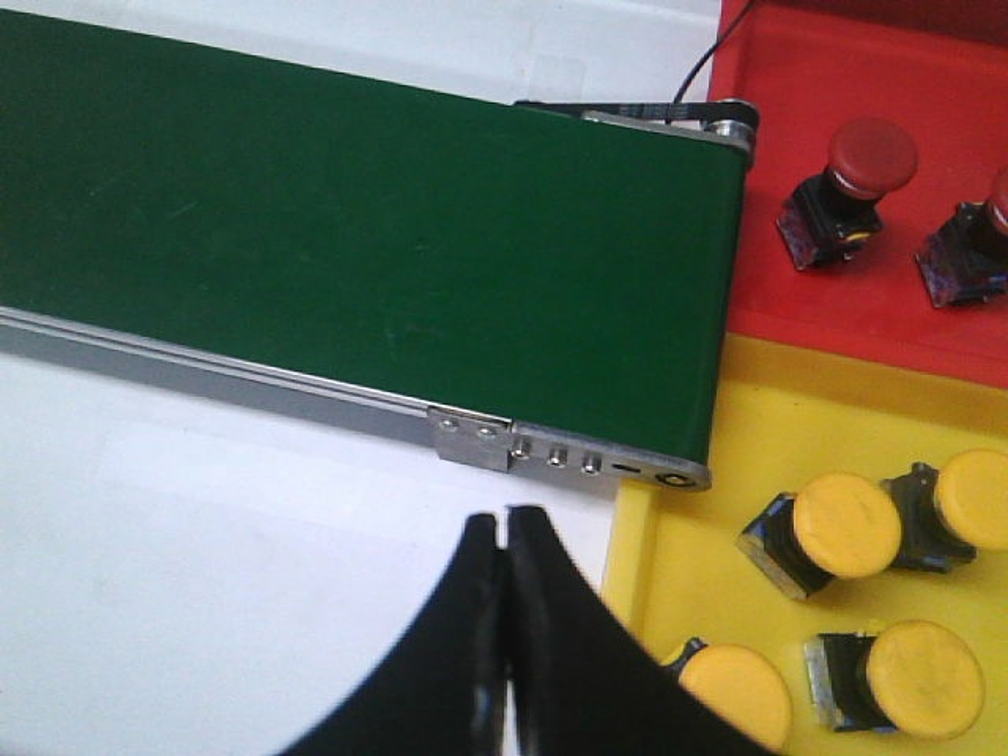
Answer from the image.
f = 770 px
Prompt: Quick one: depth of the red tray located at (922, 63)?
Response: 45.5 centimetres

Prompt: Edge to edge, how wide is the red button located at (873, 156)?
Response: 3.6 centimetres

Prompt: What's the as-the-crow-flies distance from the red tray located at (922, 63) to the yellow button located at (925, 678)?
Response: 35.4 centimetres

Prompt: distance camera the yellow tray located at (804, 413)
Response: 37.4 centimetres

Prompt: From the camera's point of view, which is nearer: the yellow button located at (925, 678) or the red button located at (873, 156)?
Response: the yellow button

